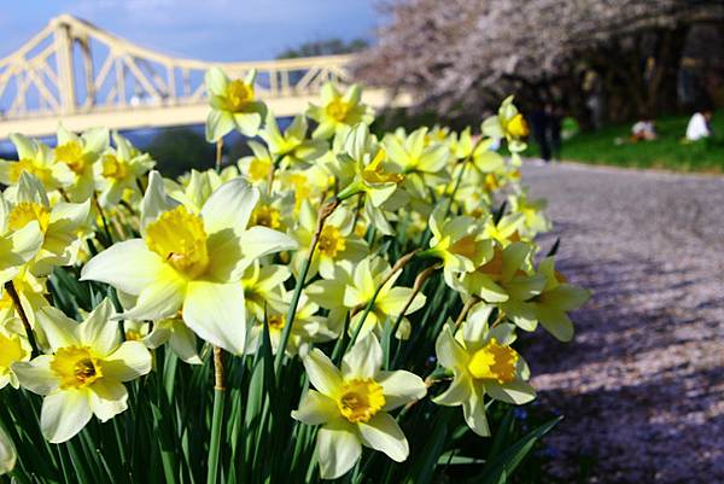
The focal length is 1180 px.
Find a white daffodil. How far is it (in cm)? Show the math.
Pixel: (192, 261)
Edge pixels: (81, 278), (291, 239)
Size in pixels = sqrt((291 - 81)^2 + (278 - 239)^2) = 214 px
Physical size: about 9.4 cm
Distance = focal length * physical size / size in pixels = 1180 * 9.4 / 214 = 51.8 cm
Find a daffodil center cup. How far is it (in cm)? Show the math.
Pixel: (180, 242)
Edge pixels: (161, 215), (203, 273)
Size in pixels = sqrt((203 - 161)^2 + (273 - 215)^2) = 72 px
Physical size: about 3.1 cm
Distance = focal length * physical size / size in pixels = 1180 * 3.1 / 72 = 50.8 cm
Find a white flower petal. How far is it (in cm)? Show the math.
Pixel: (126, 267)
Edge pixels: (81, 270), (165, 264)
Size in pixels = sqrt((165 - 81)^2 + (270 - 264)^2) = 84 px
Physical size: about 3.7 cm
Distance = focal length * physical size / size in pixels = 1180 * 3.7 / 84 = 52.0 cm
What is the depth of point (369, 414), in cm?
55.6
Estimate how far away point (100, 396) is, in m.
0.554
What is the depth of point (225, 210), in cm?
53.0
